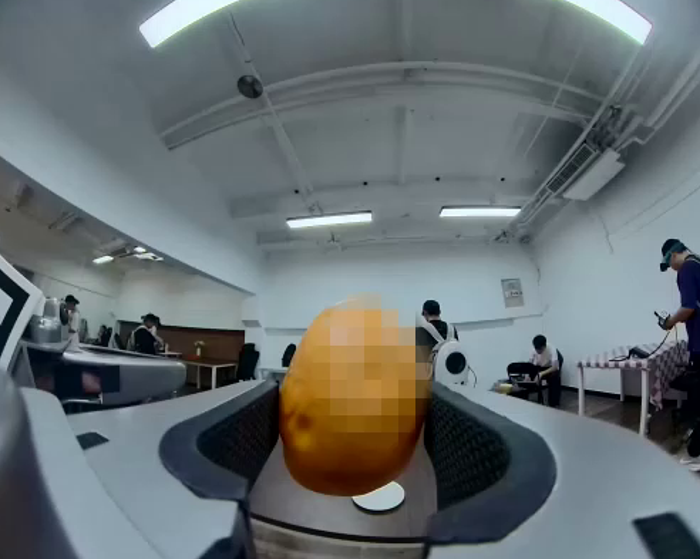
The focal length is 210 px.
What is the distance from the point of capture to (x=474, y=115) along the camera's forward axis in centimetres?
207.7

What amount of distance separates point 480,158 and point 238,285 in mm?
4733

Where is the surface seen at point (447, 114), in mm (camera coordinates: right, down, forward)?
(1192, -2015, 2131)

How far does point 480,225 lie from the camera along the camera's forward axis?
408.7 cm

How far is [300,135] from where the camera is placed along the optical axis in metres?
2.518

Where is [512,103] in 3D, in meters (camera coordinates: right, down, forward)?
(1.864, -2.015, 1.697)

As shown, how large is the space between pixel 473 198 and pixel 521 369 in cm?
298.6

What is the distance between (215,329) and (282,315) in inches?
75.57

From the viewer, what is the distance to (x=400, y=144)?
263.7cm

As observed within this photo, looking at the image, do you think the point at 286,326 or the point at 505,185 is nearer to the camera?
the point at 505,185

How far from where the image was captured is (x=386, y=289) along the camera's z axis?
14.641 feet

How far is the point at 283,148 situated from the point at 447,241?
3.713 m

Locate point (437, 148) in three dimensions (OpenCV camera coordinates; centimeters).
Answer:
(123.1, -184.0, 265.0)

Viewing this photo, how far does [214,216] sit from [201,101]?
189.1cm

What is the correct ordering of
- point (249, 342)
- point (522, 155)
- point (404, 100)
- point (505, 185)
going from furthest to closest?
point (249, 342), point (505, 185), point (522, 155), point (404, 100)

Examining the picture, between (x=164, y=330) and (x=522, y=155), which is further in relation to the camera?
(x=164, y=330)

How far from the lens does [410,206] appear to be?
380.3 centimetres

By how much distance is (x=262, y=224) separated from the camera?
4.293 m

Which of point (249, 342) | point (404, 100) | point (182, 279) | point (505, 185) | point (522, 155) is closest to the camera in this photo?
point (404, 100)

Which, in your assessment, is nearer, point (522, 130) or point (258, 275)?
point (522, 130)

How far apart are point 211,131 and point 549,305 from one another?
253.42 inches

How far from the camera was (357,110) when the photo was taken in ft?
7.134

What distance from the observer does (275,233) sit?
4.638 m
